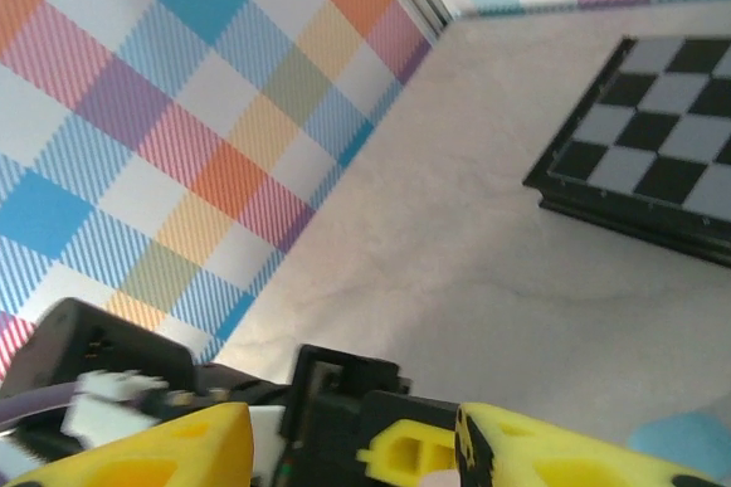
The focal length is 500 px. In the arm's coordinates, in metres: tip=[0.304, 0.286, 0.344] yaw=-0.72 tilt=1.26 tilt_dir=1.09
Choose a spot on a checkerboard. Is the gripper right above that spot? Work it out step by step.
Checkerboard: at (651, 155)
Where the gripper would land: below the image
Offset right in the image ≈ 0.099 m
Offset up in the image ≈ 0.282 m
Image right, in the arm's axes = (cos(yaw), sin(yaw)) = (cos(-0.72), sin(-0.72)) = (0.752, -0.659)
Image up, in the arm's axes = (-sin(yaw), cos(yaw)) = (0.659, 0.752)
Move = offset right * image right + offset up * image up = 0.099 * (0.752, -0.659) + 0.282 * (0.659, 0.752) = (0.260, 0.147) m
Goal = tip + move = (0.304, 0.286) + (0.260, 0.147) = (0.564, 0.433) m
Distance to move = sqrt(0.260^2 + 0.147^2) = 0.299 m
Lined up (within 0.02 m)? 0.299 >= 0.02, so no
